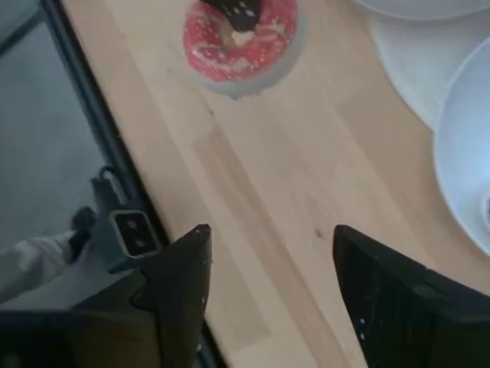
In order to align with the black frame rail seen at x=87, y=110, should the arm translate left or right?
left
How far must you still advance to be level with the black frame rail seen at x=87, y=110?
26.3 centimeters
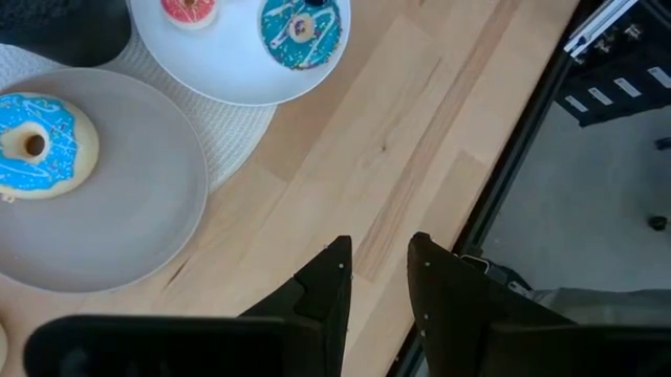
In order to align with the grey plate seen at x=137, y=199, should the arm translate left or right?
left
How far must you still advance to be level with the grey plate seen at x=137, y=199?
18.3 centimeters
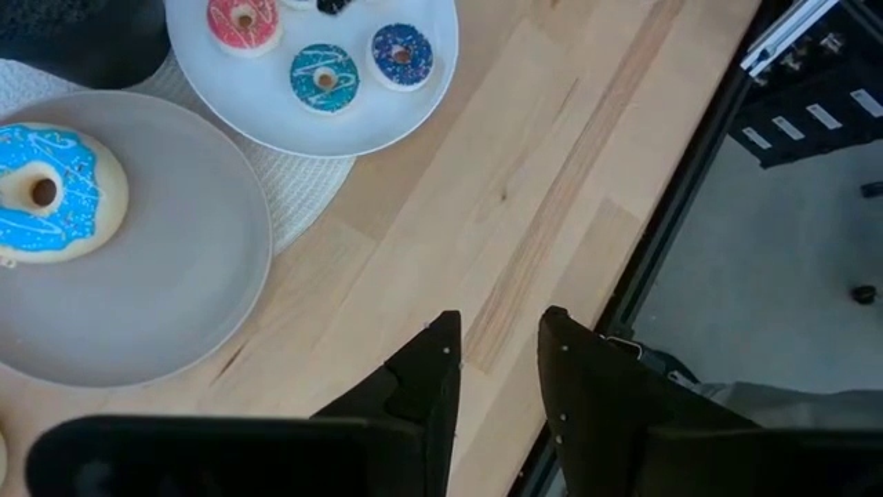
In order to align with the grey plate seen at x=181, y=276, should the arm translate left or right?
left
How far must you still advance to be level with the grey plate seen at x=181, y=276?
17.9 centimeters
